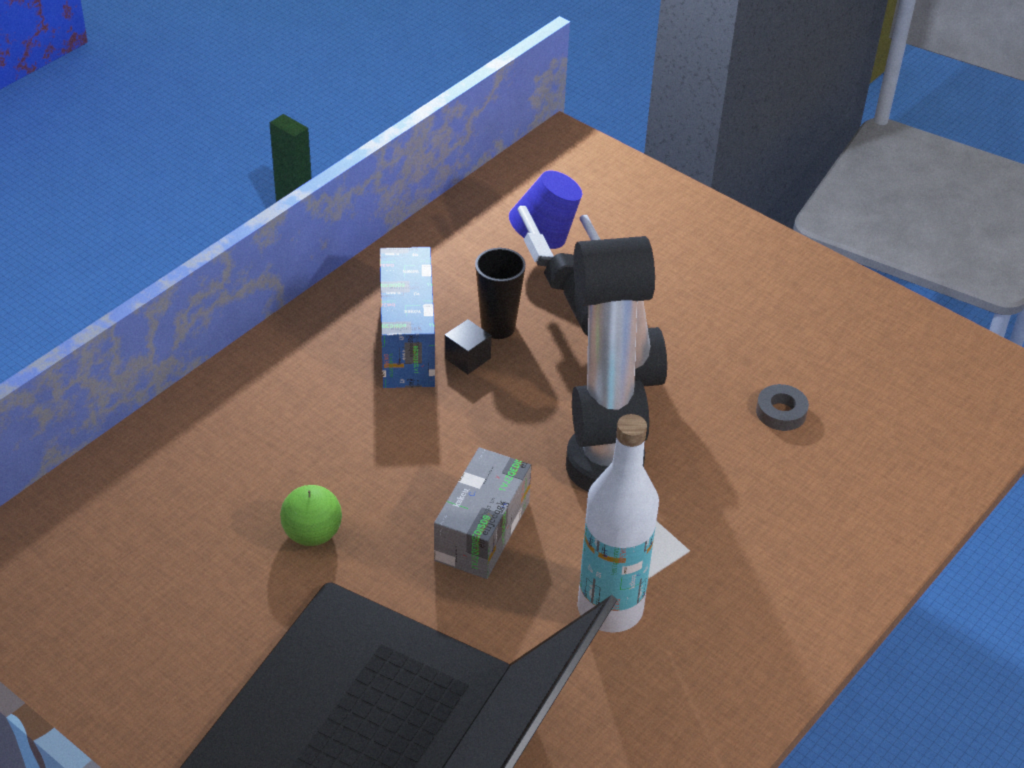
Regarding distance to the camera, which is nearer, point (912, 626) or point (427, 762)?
point (427, 762)

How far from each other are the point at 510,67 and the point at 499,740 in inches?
44.72

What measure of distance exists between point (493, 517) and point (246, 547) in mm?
296

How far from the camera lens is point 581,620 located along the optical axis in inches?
67.77

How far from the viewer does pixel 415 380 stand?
2.17 metres

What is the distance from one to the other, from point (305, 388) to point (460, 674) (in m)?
0.49

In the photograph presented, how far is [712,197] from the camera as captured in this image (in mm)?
2474

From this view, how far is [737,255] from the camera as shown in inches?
93.84

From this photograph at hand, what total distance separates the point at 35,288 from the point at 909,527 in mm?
2189

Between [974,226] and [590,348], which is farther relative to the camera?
[974,226]

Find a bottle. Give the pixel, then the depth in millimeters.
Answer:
(620, 531), 1788 millimeters

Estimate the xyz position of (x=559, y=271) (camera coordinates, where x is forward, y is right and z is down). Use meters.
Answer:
(2.174, 0.061, -0.145)

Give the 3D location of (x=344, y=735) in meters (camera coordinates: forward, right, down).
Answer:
(1.790, -0.177, 0.372)

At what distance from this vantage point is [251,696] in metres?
1.82

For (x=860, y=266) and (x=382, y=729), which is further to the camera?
(x=860, y=266)

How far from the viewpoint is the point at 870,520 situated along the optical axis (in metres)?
2.04

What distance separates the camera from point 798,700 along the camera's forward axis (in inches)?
73.06

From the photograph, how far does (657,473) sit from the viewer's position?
208.6 centimetres

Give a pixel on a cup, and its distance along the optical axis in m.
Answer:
(499,290), 2.174 m
